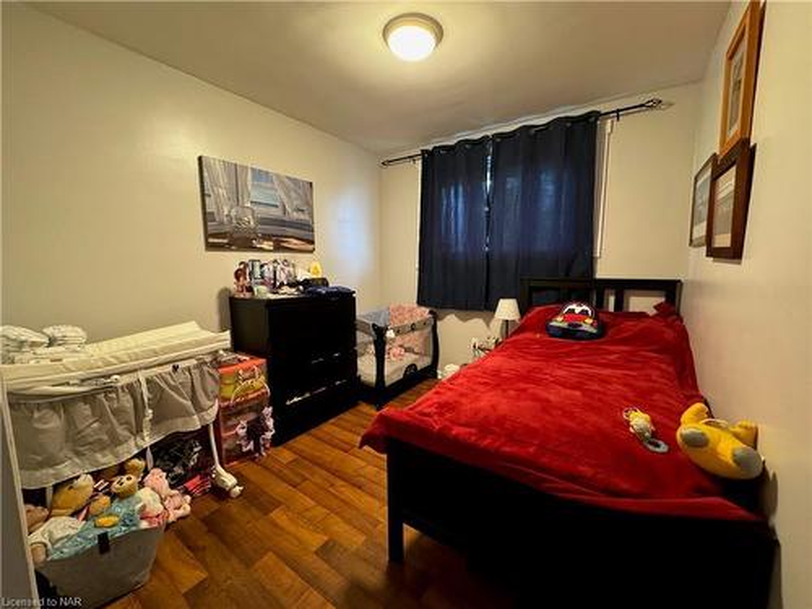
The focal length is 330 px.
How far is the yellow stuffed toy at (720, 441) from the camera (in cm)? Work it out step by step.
Opposite edges: (677, 428), (764, 464)
Actual size ≈ 25.8 cm
Size in pixels = √((764 - 677)² + (464 - 428)²) = 94 px
Depth = focal length · actual size / size in pixels = 330 · 25.8 / 94 = 90.6 cm
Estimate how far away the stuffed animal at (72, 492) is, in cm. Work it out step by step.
Opposite edges: (50, 506), (95, 486)
Actual size ≈ 19.2 cm
Size in pixels = √((95 - 50)² + (506 - 486)²) = 49 px
Depth = focal length · actual size / size in pixels = 330 · 19.2 / 49 = 129.3 cm
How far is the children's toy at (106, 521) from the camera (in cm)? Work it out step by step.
Opposite edges: (94, 520), (119, 520)
Actual size ≈ 9.1 cm
Size in pixels = 119 - 94 = 25 px
Depth = focal length · actual size / size in pixels = 330 · 9.1 / 25 = 120.1 cm
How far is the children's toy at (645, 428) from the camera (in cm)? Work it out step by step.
Opposite edges: (630, 408), (658, 453)
Actual size ≈ 17.3 cm
Size in pixels = √((658 - 630)² + (453 - 408)²) = 53 px
Depth = focal length · actual size / size in pixels = 330 · 17.3 / 53 = 107.7 cm
